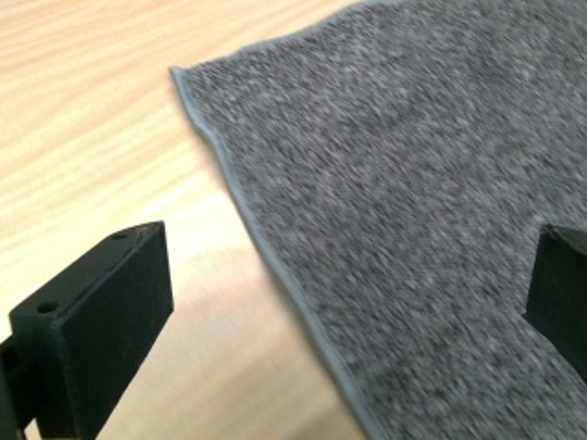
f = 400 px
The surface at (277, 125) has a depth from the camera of 18.1 centimeters.
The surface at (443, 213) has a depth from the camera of 15.8 centimeters.
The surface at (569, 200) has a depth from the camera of 16.0 centimeters.
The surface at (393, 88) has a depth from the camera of 19.3 centimeters.
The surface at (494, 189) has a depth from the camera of 16.3 centimeters.
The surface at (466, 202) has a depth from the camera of 16.0 centimeters.
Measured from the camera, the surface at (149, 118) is 18.4 centimeters away.
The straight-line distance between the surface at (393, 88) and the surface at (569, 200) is 9.3 centimeters.
